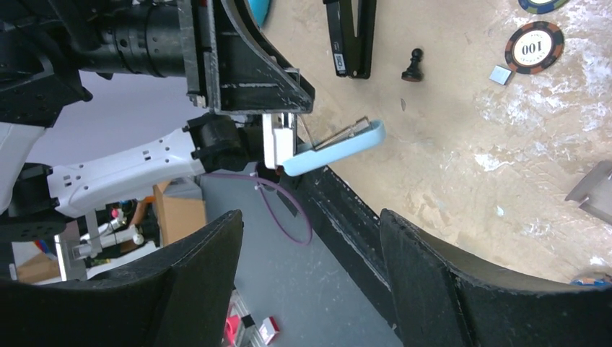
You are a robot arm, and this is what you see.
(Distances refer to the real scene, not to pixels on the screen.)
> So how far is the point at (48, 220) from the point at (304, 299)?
16.0 inches
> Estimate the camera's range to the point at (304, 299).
Depth: 22.6 inches.
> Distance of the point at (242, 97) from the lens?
10.5 inches from the camera.
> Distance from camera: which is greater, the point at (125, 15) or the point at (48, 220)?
The point at (48, 220), by depth.
